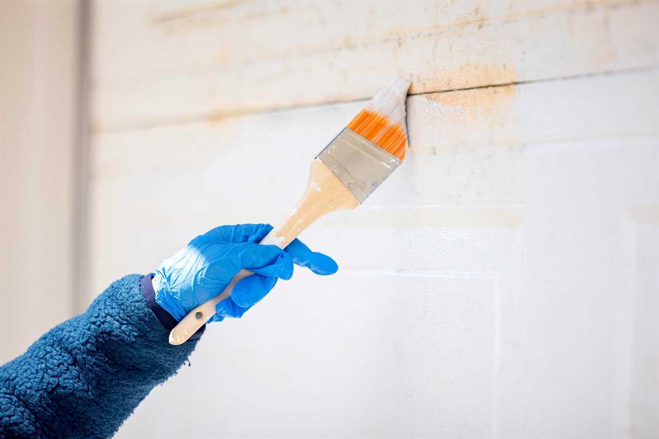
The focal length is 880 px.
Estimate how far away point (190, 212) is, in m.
0.811
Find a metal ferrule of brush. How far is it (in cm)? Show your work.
Position in the image: (358, 162)
Edge pixels: (327, 145), (385, 178)
Apparent size = √((385 − 327)² + (178 − 145)²) = 67 px
True size ≈ 4.8 cm
Depth = focal length × true size / apparent size = 880 × 4.8 / 67 = 63.0 cm
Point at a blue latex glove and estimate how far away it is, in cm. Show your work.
Position in the image: (225, 263)
Edge pixels: (155, 286), (327, 256)
Apparent size = √((327 − 155)² + (286 − 256)²) = 175 px
True size ≈ 12.5 cm
Depth = focal length × true size / apparent size = 880 × 12.5 / 175 = 62.9 cm
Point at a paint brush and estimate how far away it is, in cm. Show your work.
Position in the image: (333, 180)
Edge pixels: (177, 343), (409, 82)
Apparent size = √((409 − 177)² + (343 − 82)²) = 349 px
True size ≈ 25.2 cm
Depth = focal length × true size / apparent size = 880 × 25.2 / 349 = 63.5 cm
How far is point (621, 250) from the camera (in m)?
0.616
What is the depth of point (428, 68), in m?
0.686
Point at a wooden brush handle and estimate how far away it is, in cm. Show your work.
Position in the image: (280, 236)
Edge pixels: (171, 343), (338, 179)
Apparent size = √((338 − 171)² + (343 − 179)²) = 234 px
True size ≈ 16.8 cm
Depth = focal length × true size / apparent size = 880 × 16.8 / 234 = 63.2 cm
